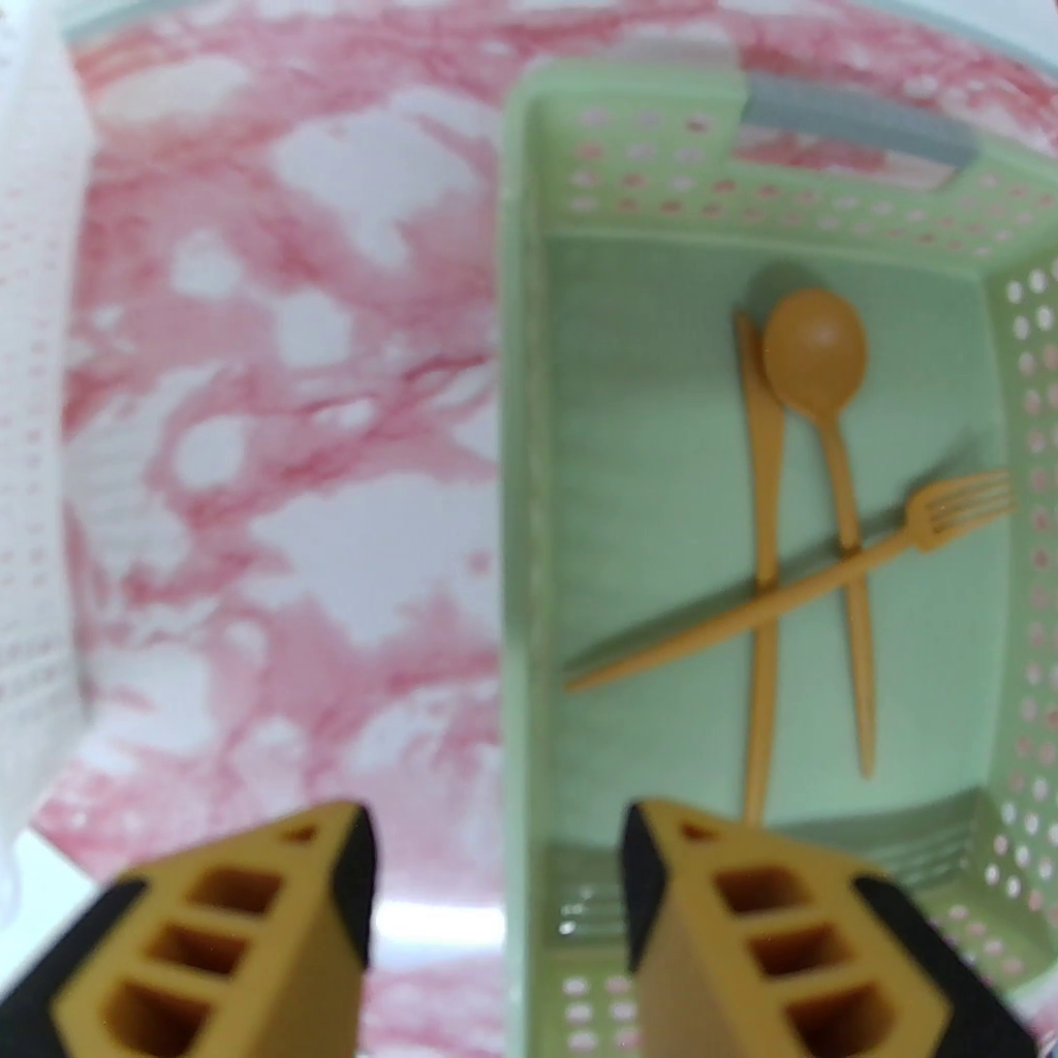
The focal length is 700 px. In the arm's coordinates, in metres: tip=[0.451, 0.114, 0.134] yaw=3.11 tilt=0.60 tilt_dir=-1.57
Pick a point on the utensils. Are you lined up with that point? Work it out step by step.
Utensils: pixel (778, 598)
Spot straight below the gripper: (517, 757)
Offset right in the image ≈ 0.085 m
Offset up in the image ≈ 0.032 m
Image right, in the arm's axes = (cos(yaw), sin(yaw)) = (cos(3.11), sin(3.11)) = (-1.000, 0.032)
Image up, in the arm's axes = (-sin(yaw), cos(yaw)) = (-0.032, -1.000)
Move = offset right × image right + offset up × image up = 0.085 × (-1.000, 0.032) + 0.032 × (-0.032, -1.000) = (-0.086, -0.029) m
Target = tip + move = (0.451, 0.114) + (-0.086, -0.029) = (0.365, 0.085) m
Distance to move = √((-0.086)² + (-0.029)²) = 0.091 m
Lined up (within 0.02 m)? 0.091 ≥ 0.02, so no
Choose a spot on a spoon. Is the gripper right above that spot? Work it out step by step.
Spoon: pixel (815, 351)
Spot straight below the gripper: (517, 757)
Offset right in the image ≈ 0.100 m
Offset up in the image ≈ 0.111 m
Image right, in the arm's axes = (cos(yaw), sin(yaw)) = (cos(3.11), sin(3.11)) = (-1.000, 0.032)
Image up, in the arm's axes = (-sin(yaw), cos(yaw)) = (-0.032, -1.000)
Move = offset right × image right + offset up × image up = 0.100 × (-1.000, 0.032) + 0.111 × (-0.032, -1.000) = (-0.104, -0.108) m
Target = tip + move = (0.451, 0.114) + (-0.104, -0.108) = (0.347, 0.006) m
Distance to move = √((-0.104)² + (-0.108)²) = 0.150 m
Lined up (within 0.02 m)? 0.150 ≥ 0.02, so no
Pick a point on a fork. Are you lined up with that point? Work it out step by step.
Fork: pixel (955, 505)
Spot straight below the gripper: (517, 757)
Offset right in the image ≈ 0.163 m
Offset up in the image ≈ 0.061 m
Image right, in the arm's axes = (cos(yaw), sin(yaw)) = (cos(3.11), sin(3.11)) = (-1.000, 0.032)
Image up, in the arm's axes = (-sin(yaw), cos(yaw)) = (-0.032, -1.000)
Move = offset right × image right + offset up × image up = 0.163 × (-1.000, 0.032) + 0.061 × (-0.032, -1.000) = (-0.165, -0.056) m
Target = tip + move = (0.451, 0.114) + (-0.165, -0.056) = (0.286, 0.058) m
Distance to move = √((-0.165)² + (-0.056)²) = 0.174 m
Lined up (within 0.02 m)? 0.174 ≥ 0.02, so no
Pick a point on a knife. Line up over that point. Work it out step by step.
Knife: pixel (765, 497)
Spot straight below the gripper: (517, 757)
Offset right in the image ≈ 0.083 m
Offset up in the image ≈ 0.065 m
Image right, in the arm's axes = (cos(yaw), sin(yaw)) = (cos(3.11), sin(3.11)) = (-1.000, 0.032)
Image up, in the arm's axes = (-sin(yaw), cos(yaw)) = (-0.032, -1.000)
Move = offset right × image right + offset up × image up = 0.083 × (-1.000, 0.032) + 0.065 × (-0.032, -1.000) = (-0.085, -0.062) m
Target = tip + move = (0.451, 0.114) + (-0.085, -0.062) = (0.366, 0.052) m
Distance to move = √((-0.085)² + (-0.062)²) = 0.105 m
Lined up before the move (within 0.02 m)? 0.105 ≥ 0.02, so no
